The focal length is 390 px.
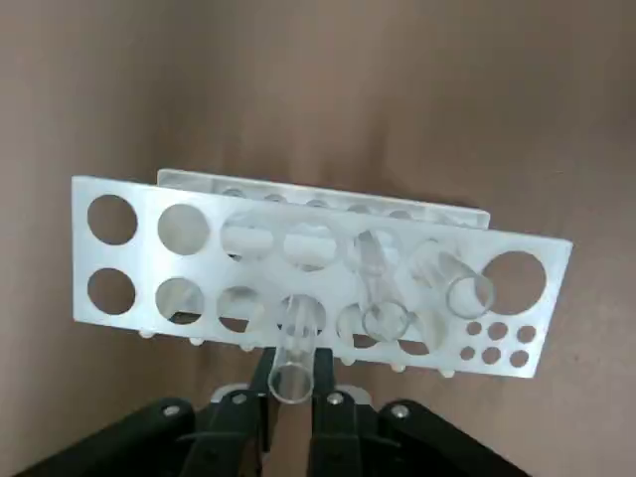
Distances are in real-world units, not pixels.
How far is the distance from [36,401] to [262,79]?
0.301 m

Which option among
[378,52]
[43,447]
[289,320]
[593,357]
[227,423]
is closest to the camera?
[227,423]

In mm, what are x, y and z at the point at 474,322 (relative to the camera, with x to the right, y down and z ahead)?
(71, 36, 177)

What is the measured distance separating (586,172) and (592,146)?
1.7 centimetres

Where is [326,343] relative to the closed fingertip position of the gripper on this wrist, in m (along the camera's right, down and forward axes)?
(0.011, -0.006, 0.019)

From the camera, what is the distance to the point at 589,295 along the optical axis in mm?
272

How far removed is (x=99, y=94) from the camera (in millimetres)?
247

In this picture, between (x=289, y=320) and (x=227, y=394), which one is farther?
(x=289, y=320)

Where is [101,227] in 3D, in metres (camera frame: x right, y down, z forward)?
(-0.152, -0.012, 0.268)

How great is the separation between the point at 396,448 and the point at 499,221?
205 mm

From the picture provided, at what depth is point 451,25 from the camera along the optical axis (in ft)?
0.765

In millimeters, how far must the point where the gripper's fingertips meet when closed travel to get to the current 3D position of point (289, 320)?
21

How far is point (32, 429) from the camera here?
30.6 cm

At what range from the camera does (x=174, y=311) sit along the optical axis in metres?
0.187

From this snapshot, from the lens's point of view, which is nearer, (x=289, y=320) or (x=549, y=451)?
(x=289, y=320)

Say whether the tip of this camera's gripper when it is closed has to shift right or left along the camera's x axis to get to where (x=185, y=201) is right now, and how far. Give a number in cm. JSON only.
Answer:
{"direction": "left", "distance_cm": 4.9}

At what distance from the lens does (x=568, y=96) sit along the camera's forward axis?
241mm

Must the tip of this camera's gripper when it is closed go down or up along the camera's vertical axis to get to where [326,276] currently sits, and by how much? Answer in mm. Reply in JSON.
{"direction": "up", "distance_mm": 36}

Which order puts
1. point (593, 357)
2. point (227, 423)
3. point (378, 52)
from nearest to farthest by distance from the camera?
point (227, 423)
point (378, 52)
point (593, 357)

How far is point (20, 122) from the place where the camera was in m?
0.252

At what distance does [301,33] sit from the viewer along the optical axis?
23.6cm

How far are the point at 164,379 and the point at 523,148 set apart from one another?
305 mm

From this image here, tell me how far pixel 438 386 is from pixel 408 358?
0.441ft

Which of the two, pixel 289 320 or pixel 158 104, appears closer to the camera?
pixel 289 320

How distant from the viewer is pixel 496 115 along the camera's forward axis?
0.245m

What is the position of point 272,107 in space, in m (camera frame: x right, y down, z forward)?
(-0.030, -0.087, 0.246)

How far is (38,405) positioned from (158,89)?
0.262 meters
